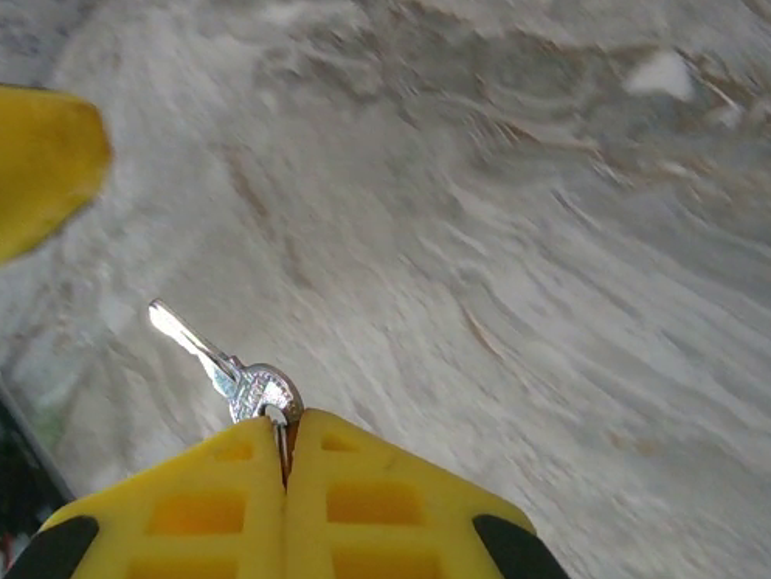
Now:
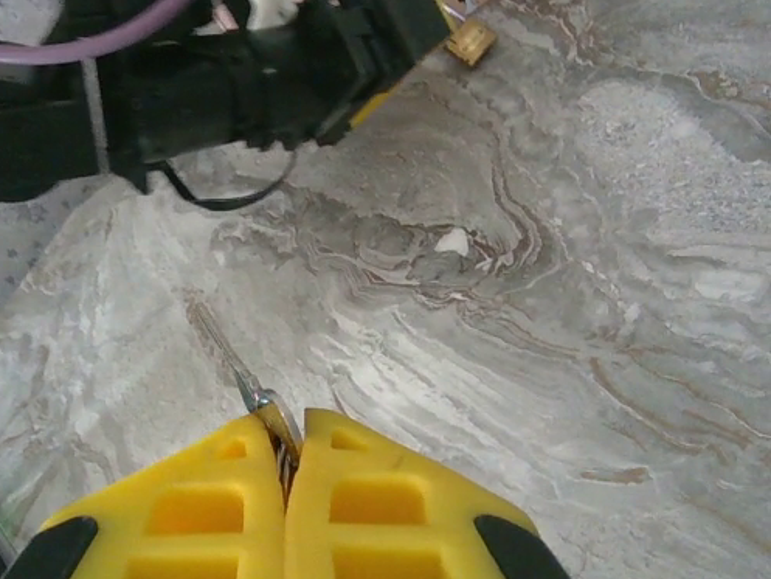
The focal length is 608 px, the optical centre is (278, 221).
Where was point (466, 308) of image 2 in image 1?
[694, 189]
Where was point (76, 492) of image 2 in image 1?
[118, 407]
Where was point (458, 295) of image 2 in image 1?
[677, 168]
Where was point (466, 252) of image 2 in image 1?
[686, 92]
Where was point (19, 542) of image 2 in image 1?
[62, 456]
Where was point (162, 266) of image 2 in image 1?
[191, 112]
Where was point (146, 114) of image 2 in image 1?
moved
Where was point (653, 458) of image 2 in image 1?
out of view
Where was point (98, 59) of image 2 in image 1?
moved
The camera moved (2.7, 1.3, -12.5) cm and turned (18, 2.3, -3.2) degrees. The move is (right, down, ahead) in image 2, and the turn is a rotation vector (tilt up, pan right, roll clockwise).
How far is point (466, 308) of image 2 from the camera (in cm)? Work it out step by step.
In image 1: (694, 189)
Lens distortion: small
Corrected for the turn = (694, 189) rotated by (-18, -2.3, 3.2) degrees = (670, 405)
Shift in x = 670 - 466 = 204 px
Pixels from centre = 670 - 278 = 392 px
Depth = (focal length * move right - pixels from centre * move ahead) / shift = (608 * 2.7 - 392 * (-12.5)) / 204 = (1641.6 - (-4900)) / 204 = 6541.6 / 204 = 32.1 cm
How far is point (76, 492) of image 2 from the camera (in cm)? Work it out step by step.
In image 1: (118, 407)
Lens distortion: small
Corrected for the turn = (118, 407) rotated by (-18, -2.3, 3.2) degrees = (44, 639)
Shift in y = 639 - 492 = 147 px
Pixels from centre = 639 - 221 = 418 px
Depth = (focal length * move down - pixels from centre * move ahead) / shift = (608 * 1.3 - 418 * (-12.5)) / 147 = (790.4 - (-5225)) / 147 = 6015.4 / 147 = 40.9 cm
